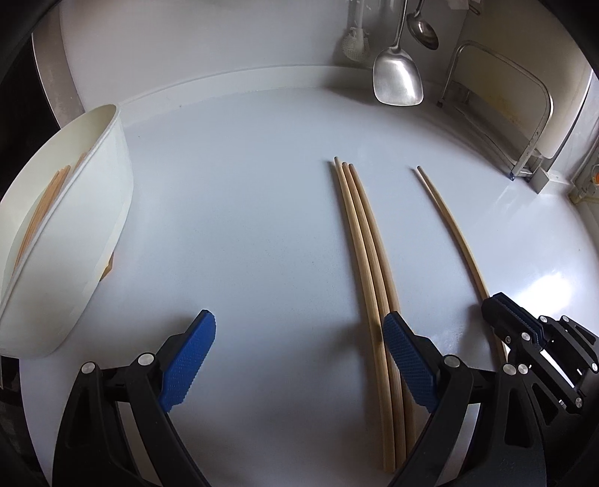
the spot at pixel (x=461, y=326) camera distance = 123 mm.
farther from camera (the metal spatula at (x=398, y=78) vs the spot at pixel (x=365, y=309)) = The metal spatula at (x=398, y=78).
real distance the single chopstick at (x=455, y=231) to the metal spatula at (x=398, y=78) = 243 mm.
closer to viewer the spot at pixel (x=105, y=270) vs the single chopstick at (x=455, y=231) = The spot at pixel (x=105, y=270).
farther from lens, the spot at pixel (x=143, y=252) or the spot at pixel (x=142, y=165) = The spot at pixel (x=142, y=165).
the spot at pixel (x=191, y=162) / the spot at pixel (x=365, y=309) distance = 202 mm.
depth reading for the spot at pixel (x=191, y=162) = 199 mm.
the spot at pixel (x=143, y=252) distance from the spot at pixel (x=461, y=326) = 235 mm.
